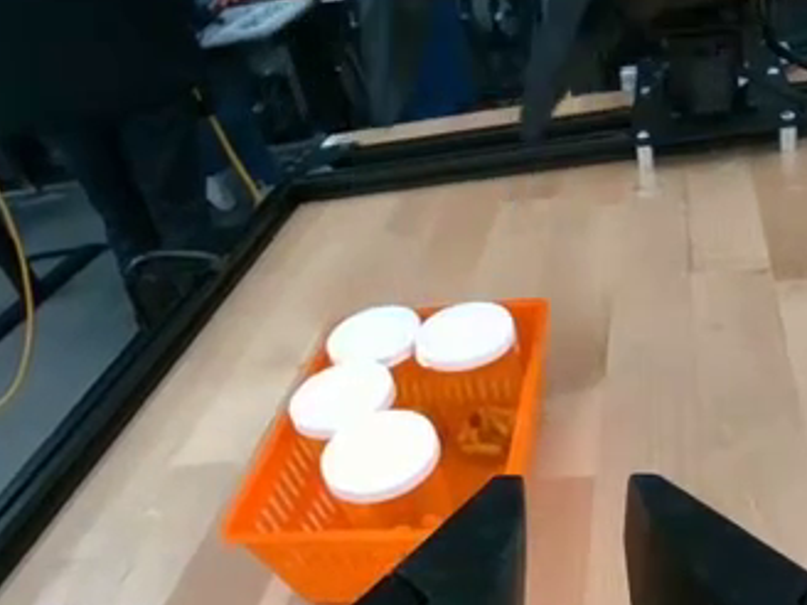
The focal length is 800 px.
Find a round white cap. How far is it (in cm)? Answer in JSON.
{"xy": [468, 333], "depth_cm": 35.5}
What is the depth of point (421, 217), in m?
0.63
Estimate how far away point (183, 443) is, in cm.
44.8
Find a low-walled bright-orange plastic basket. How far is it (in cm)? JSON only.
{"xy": [328, 559], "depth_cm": 30.4}
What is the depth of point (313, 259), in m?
0.61
